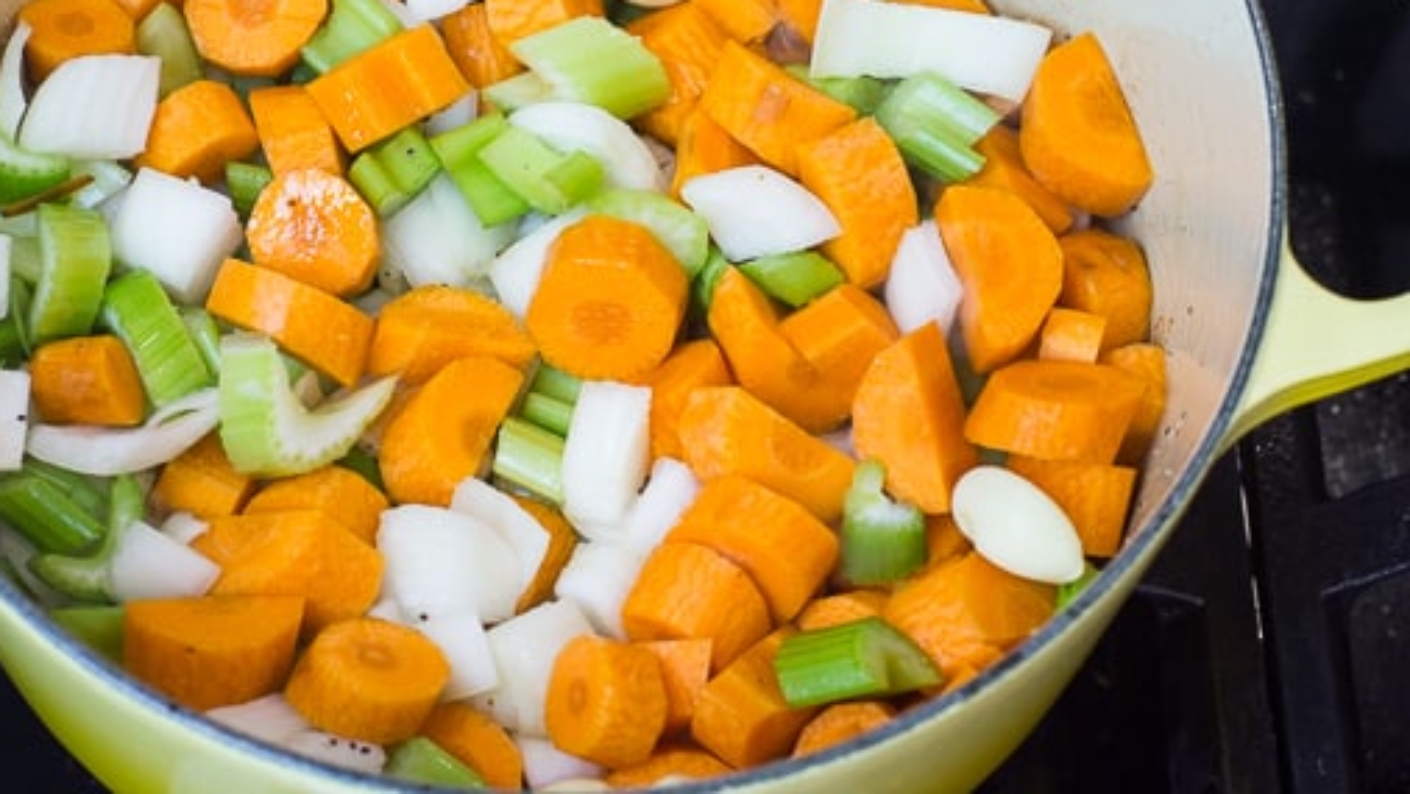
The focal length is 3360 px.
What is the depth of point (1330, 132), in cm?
72.2
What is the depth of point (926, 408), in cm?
59.3
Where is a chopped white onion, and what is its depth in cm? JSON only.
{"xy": [926, 45], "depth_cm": 64.3}
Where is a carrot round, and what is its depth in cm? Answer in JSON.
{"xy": [998, 268], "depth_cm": 61.6}
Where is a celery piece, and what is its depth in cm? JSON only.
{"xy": [282, 413], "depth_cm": 59.3}
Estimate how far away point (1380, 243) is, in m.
0.712
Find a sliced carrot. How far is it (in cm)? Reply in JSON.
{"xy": [915, 419], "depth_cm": 59.3}
